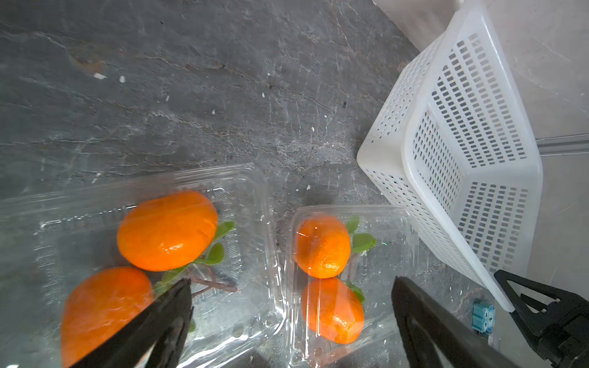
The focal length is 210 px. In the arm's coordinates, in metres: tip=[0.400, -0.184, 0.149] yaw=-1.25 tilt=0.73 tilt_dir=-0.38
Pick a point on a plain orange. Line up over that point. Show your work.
Plain orange: at (168, 229)
Spot straight below the gripper: (228, 237)
Gap right in the picture ≈ -0.053 m
Gap up in the picture ≈ 0.020 m
Picture right, in the arm's axes = (cos(yaw), sin(yaw)) = (cos(-1.25), sin(-1.25)) = (0.315, -0.949)
Picture up, in the arm's axes = (-sin(yaw), cos(yaw)) = (0.949, 0.315)
Move = gap right * picture right + gap up * picture up = -0.053 * (0.315, -0.949) + 0.020 * (0.949, 0.315) = (0.002, 0.057) m
Target = tip + move = (0.400, -0.184) + (0.002, 0.057) = (0.402, -0.127) m
Length of the move = sqrt(0.002^2 + 0.057^2) = 0.057 m
Lined up to begin with (within 0.02 m)? 0.057 >= 0.02, so no
